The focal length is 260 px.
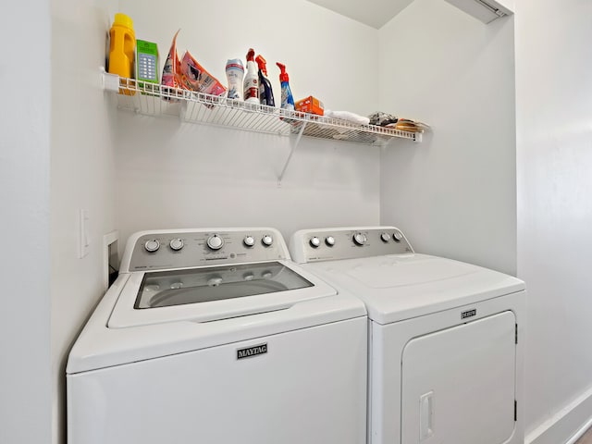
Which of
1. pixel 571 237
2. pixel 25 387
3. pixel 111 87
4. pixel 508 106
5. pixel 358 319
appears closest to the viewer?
pixel 25 387

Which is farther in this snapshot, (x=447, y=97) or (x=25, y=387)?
(x=447, y=97)

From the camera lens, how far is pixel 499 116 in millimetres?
1350

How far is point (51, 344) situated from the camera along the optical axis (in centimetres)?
48

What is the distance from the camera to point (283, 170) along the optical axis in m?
1.75

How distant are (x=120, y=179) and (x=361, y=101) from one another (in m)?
1.80

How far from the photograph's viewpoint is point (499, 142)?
4.42ft

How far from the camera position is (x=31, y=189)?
0.47 meters

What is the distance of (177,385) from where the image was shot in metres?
0.61

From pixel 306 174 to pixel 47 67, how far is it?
148cm

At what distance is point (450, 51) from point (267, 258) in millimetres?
1711

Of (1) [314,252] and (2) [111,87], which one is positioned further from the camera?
(1) [314,252]

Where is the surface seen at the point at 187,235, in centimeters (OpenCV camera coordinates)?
(-55, 7, 130)

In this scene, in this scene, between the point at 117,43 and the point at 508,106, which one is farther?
the point at 508,106

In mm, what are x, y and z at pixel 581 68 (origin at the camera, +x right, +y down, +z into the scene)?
(1841, -988, 1648)

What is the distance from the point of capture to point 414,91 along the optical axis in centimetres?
183

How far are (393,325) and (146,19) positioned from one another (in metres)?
1.93

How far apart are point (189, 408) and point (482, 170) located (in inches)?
67.0

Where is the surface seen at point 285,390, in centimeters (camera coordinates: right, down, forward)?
(-3, 48, 72)

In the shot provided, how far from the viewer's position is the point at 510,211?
130 centimetres

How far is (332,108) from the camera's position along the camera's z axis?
1968mm

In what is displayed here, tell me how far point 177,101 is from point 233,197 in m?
0.60

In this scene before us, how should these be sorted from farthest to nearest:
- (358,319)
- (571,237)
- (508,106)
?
(571,237)
(508,106)
(358,319)
